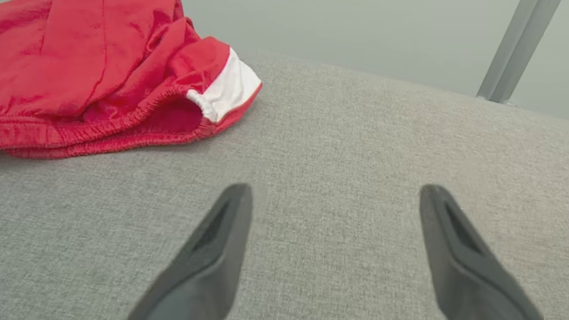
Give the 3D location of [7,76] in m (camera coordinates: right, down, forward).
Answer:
(-0.176, -0.053, 0.284)

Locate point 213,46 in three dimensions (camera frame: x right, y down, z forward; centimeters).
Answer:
(-5.1, -8.4, 32.2)

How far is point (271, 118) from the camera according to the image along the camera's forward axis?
1.102 feet

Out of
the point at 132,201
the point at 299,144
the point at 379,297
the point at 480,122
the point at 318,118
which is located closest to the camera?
the point at 379,297

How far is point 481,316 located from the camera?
6.9cm

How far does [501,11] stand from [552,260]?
0.592 m

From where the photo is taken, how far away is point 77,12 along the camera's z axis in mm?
326

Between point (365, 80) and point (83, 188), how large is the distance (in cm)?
29.6

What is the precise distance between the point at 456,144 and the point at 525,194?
68mm

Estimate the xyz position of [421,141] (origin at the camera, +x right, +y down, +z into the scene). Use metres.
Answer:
(0.113, -0.016, 0.340)

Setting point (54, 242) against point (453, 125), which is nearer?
point (54, 242)

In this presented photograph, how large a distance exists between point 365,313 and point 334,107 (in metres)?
0.202

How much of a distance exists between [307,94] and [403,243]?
0.597ft

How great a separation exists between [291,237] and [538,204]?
19.0cm

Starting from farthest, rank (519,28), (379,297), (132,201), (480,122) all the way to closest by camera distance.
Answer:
(519,28), (480,122), (132,201), (379,297)

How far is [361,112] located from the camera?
367 millimetres

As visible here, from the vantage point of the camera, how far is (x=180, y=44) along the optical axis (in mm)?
323

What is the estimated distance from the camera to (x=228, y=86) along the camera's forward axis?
0.311 meters

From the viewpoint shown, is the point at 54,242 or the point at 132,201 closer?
the point at 54,242

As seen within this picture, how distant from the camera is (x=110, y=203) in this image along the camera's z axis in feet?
0.802

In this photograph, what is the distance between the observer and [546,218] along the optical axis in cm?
28.1

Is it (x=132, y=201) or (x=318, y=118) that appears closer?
(x=132, y=201)

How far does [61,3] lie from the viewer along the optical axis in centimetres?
32.7
